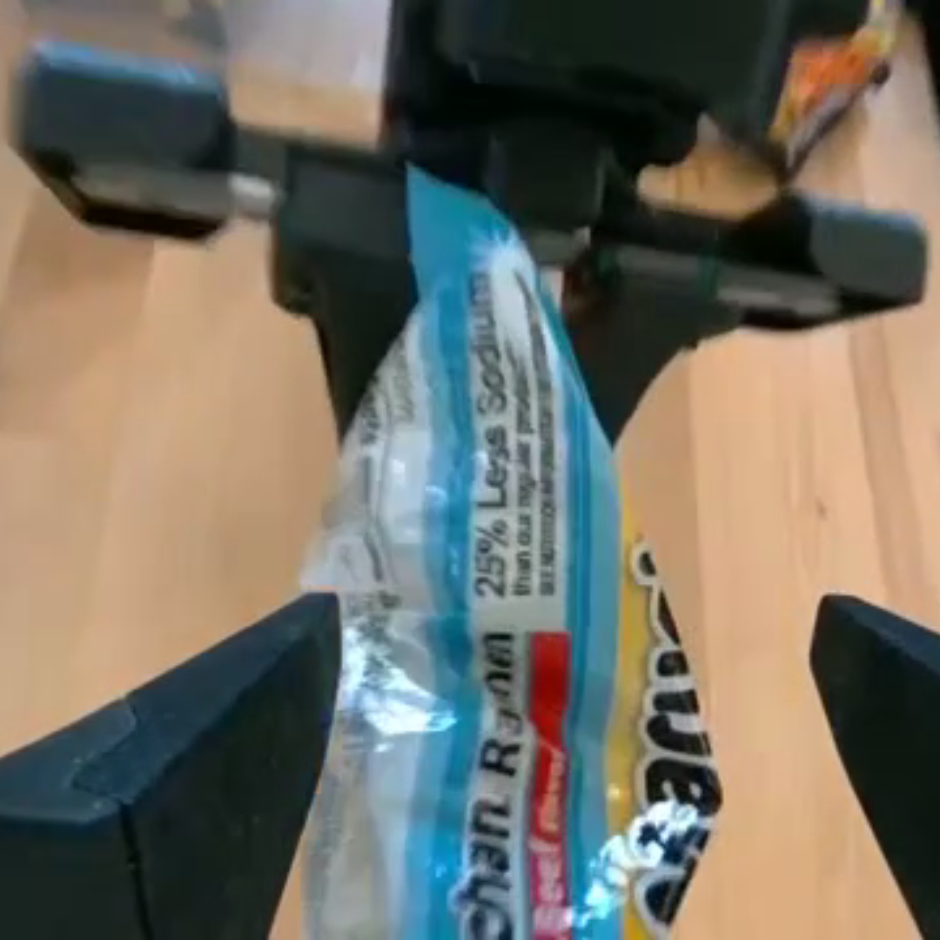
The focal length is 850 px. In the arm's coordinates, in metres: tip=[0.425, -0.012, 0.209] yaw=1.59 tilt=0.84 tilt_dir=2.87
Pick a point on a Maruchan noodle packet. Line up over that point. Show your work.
Maruchan noodle packet: at (520, 800)
Going straight down, the gripper lands at: (559, 635)
Error right in the picture ≈ -0.004 m
Error up in the picture ≈ -0.021 m
Picture right, in the arm's axes = (cos(yaw), sin(yaw)) = (cos(1.59), sin(1.59)) = (-0.019, 1.000)
Picture up, in the arm's axes = (-sin(yaw), cos(yaw)) = (-1.000, -0.019)
Move = error right · picture right + error up · picture up = -0.004 · (-0.019, 1.000) + (-0.021) · (-1.000, -0.019) = (0.021, -0.004) m
New position = tip + move = (0.425, -0.012) + (0.021, -0.004) = (0.446, -0.016) m
Length of the move = √(0.021² + (-0.004)²) = 0.021 m
Lined up to begin with (within 0.02 m)? 0.021 ≥ 0.02, so no
